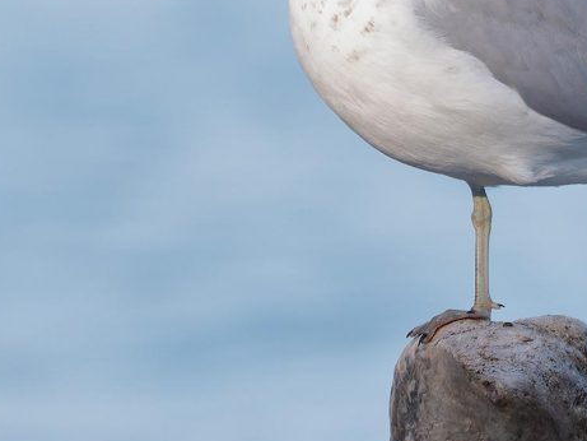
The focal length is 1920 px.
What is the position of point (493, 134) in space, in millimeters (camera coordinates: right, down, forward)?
(1164, -500, 11161)

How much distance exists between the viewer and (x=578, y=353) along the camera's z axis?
11.8 meters

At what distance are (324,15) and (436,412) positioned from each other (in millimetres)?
2408

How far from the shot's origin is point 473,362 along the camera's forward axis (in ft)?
36.8

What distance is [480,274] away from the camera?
12097mm

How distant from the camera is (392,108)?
36.3ft

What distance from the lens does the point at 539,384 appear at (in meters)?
11.1

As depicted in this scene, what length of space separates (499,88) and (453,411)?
1891 mm

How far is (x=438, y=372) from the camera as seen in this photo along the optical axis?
37.2 ft

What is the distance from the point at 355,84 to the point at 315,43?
371 mm

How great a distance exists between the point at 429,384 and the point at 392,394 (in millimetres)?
502

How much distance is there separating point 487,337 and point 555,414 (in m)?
0.67

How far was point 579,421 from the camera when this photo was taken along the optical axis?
442 inches

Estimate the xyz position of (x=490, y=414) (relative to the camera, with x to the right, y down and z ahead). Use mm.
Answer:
(1139, 1120, 11116)

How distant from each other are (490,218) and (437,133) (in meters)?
1.22

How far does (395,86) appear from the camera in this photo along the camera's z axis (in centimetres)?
1097

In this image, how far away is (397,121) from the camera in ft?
36.5

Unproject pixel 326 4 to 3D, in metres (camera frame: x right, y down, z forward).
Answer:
(0.19, -1.26, 11.16)
